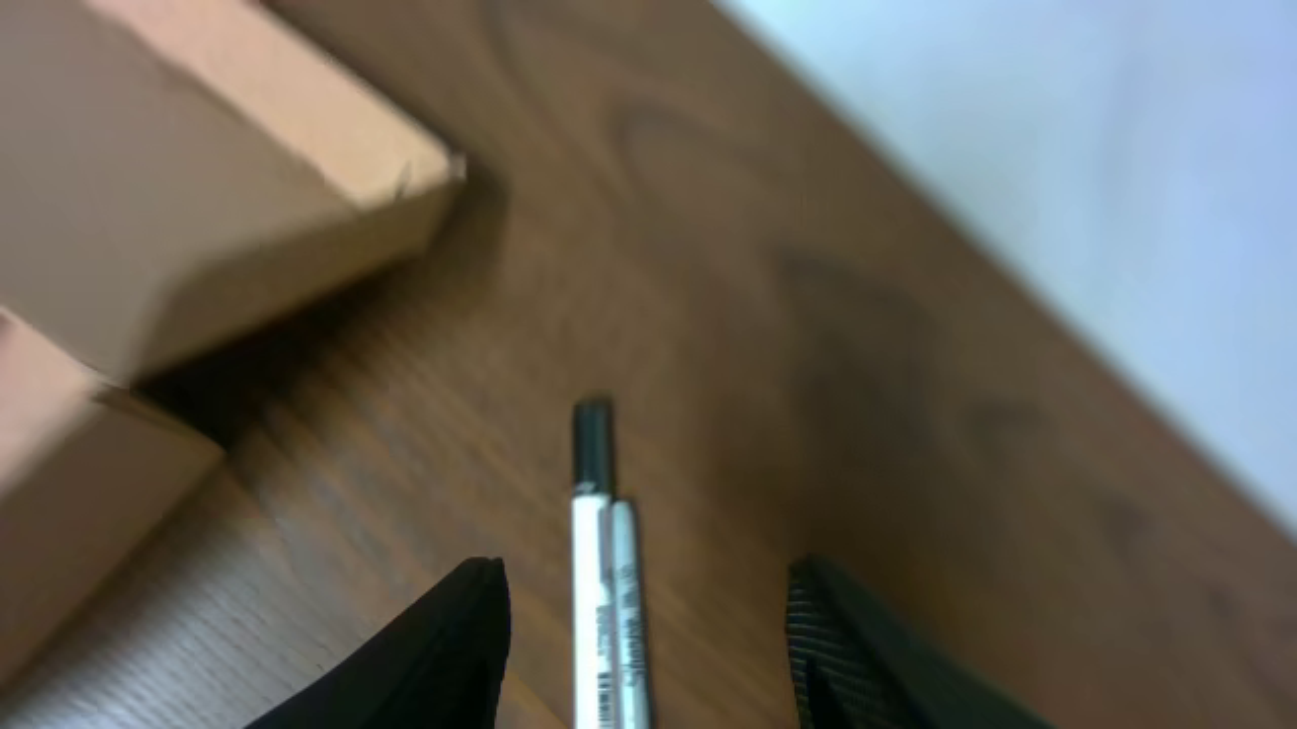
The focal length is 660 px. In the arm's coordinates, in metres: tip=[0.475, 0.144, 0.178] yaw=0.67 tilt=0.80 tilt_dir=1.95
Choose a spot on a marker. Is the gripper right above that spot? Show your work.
Marker: pixel (592, 416)
Spot straight below the gripper: (515, 591)
Gap right in the picture ≈ 0.025 m
Gap up in the picture ≈ 0.069 m
Picture right, in the arm's axes = (cos(yaw), sin(yaw)) = (cos(0.67), sin(0.67)) = (0.784, 0.621)
Picture up, in the arm's axes = (-sin(yaw), cos(yaw)) = (-0.621, 0.784)
Move = gap right × picture right + gap up × picture up = 0.025 × (0.784, 0.621) + 0.069 × (-0.621, 0.784) = (-0.023, 0.070) m
New position = tip + move = (0.475, 0.144) + (-0.023, 0.070) = (0.452, 0.214) m
Distance to move = √((-0.023)² + 0.070²) = 0.074 m
Lined up (within 0.02 m)? 0.074 ≥ 0.02, so no
